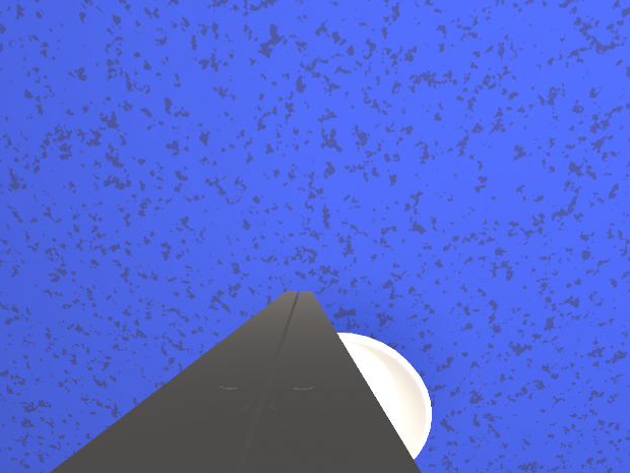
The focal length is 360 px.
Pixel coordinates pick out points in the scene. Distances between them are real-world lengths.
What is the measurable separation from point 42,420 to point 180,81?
248 mm

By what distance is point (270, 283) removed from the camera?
0.726ft

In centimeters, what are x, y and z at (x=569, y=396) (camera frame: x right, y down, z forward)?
(16.3, 10.2, 22.5)

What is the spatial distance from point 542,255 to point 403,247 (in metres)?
0.08

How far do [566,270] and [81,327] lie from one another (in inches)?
11.78

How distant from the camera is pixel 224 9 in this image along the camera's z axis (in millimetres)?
185

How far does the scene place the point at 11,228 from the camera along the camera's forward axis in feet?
0.74

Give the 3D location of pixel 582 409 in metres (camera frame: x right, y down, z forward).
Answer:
(0.173, 0.112, 0.227)

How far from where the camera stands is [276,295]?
0.732 feet

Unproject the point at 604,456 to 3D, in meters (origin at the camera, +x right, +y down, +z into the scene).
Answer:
(0.194, 0.147, 0.234)

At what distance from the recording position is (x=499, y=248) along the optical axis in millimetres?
205

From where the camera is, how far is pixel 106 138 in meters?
0.21

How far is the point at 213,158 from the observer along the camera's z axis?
0.20 metres

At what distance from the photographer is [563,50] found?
0.579 feet

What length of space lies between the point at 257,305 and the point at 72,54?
0.17 metres

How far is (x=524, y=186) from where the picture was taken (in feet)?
0.64
